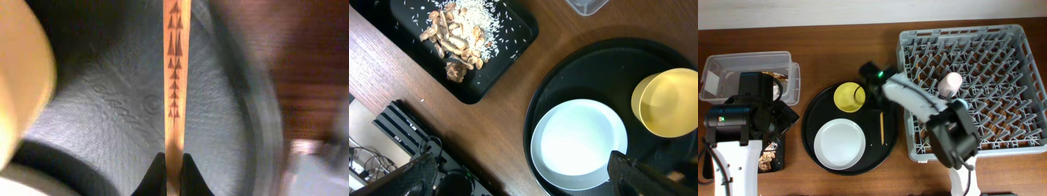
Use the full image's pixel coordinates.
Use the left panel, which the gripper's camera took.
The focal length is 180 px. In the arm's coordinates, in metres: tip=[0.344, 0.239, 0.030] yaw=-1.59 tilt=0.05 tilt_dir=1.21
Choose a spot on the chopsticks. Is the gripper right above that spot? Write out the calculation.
Chopsticks: at (175, 82)
Where the gripper would land: (172, 162)
Offset right in the picture ≈ 0.002 m
Offset up in the picture ≈ 0.050 m
Picture right, in the arm's axes = (cos(yaw), sin(yaw)) = (cos(-1.59), sin(-1.59)) = (-0.019, -1.000)
Picture up, in the arm's axes = (-sin(yaw), cos(yaw)) = (1.000, -0.019)
Move = offset right * picture right + offset up * picture up = 0.002 * (-0.019, -1.000) + 0.050 * (1.000, -0.019) = (0.050, -0.003) m
Target = tip + move = (0.344, 0.239) + (0.050, -0.003) = (0.394, 0.236) m
Distance to move = sqrt(0.050^2 + (-0.003)^2) = 0.050 m
Lined up (within 0.02 m)? 0.050 >= 0.02, so no
